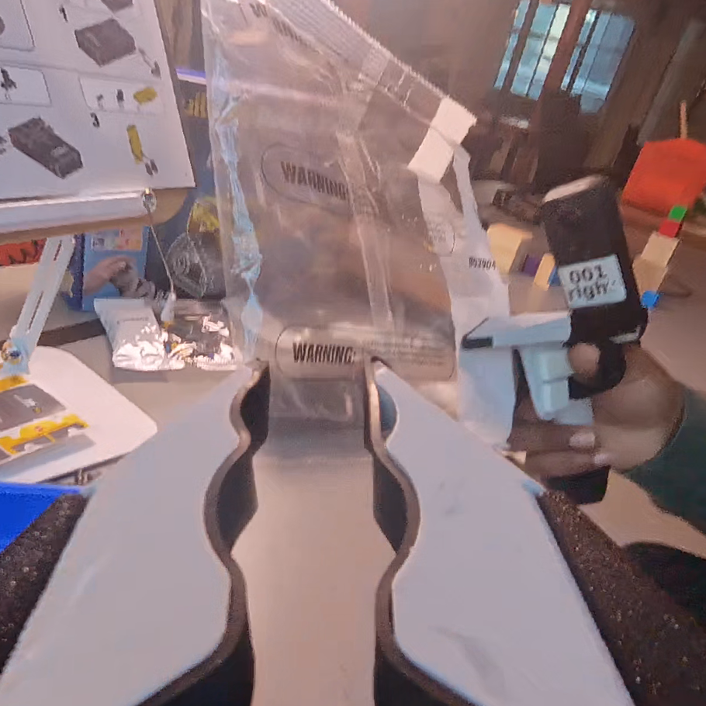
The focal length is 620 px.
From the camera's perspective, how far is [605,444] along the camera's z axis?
0.393m

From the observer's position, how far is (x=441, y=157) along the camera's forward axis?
30.3 cm

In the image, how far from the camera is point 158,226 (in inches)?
24.52

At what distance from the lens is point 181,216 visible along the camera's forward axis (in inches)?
24.92

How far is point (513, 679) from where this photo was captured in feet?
0.214

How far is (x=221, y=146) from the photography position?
18.5 cm

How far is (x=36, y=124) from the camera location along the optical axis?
35.4 centimetres

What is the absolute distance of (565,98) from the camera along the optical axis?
11.607ft

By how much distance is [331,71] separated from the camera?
232mm
